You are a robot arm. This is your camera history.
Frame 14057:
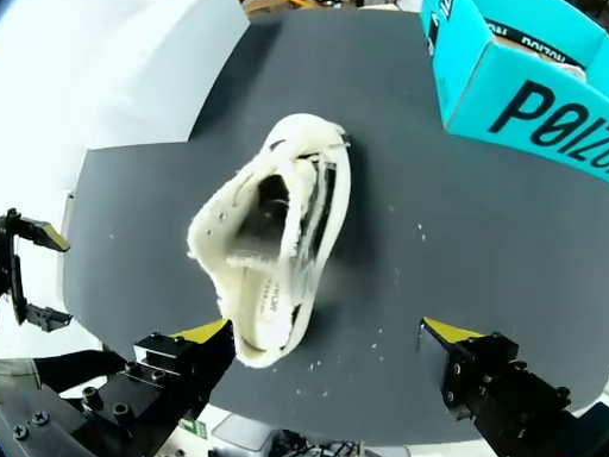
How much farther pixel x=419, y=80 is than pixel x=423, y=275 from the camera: 1.5 inches.
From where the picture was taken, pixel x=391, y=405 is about 8.6 inches away.
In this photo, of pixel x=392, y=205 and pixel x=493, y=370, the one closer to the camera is pixel x=493, y=370.
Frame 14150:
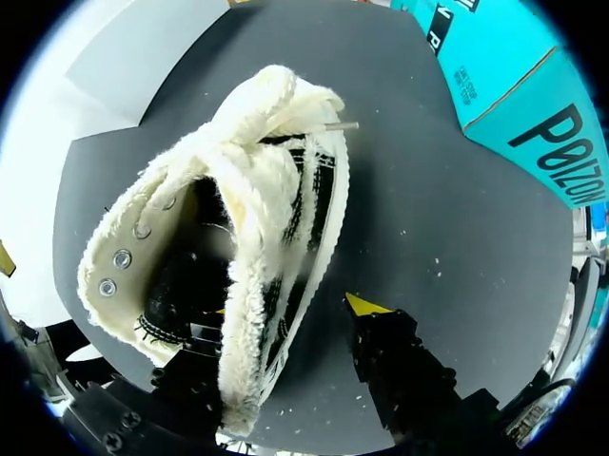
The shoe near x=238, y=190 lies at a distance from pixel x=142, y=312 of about 3.0 inches.
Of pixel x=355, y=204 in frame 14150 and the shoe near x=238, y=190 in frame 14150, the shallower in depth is the shoe near x=238, y=190 in frame 14150.
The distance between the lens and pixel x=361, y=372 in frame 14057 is 9.2 inches.
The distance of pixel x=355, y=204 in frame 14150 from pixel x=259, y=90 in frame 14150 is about 3.8 inches.
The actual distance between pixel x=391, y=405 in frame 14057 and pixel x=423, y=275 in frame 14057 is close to 6.0 inches.
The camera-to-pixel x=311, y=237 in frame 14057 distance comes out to 8.6 inches.
